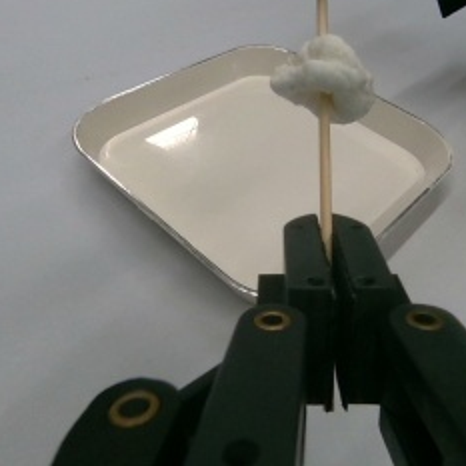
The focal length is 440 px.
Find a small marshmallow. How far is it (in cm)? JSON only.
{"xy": [323, 71], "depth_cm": 11.9}
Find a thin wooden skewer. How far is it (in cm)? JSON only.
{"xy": [327, 223], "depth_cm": 10.6}
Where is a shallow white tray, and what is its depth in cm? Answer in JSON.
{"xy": [199, 143], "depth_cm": 23.3}
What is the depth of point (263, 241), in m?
0.193
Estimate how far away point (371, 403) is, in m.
0.078
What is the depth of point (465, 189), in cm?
23.6
